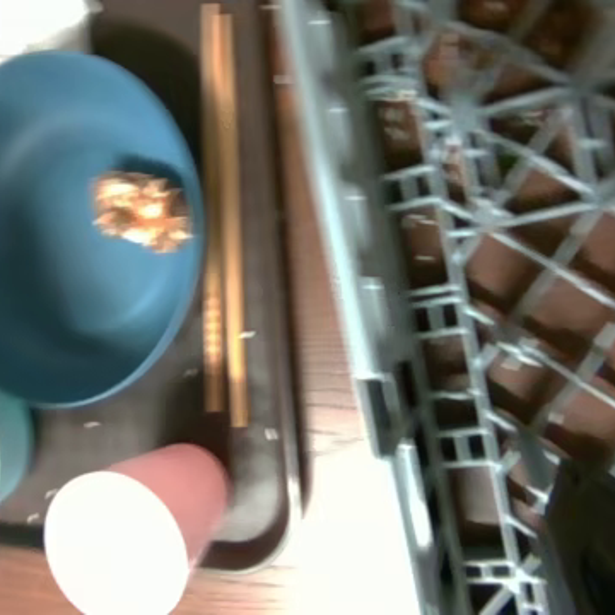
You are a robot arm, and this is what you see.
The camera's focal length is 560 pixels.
In the left-right direction, how far is the black tray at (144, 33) from the fingers?
A: right by 3 in B: left by 3 in
B: left by 3 in
fingertips to the black tray, forward component along the gripper's axis only?
A: 12 in B: 5 in C: 19 in D: 8 in
A: 12 in
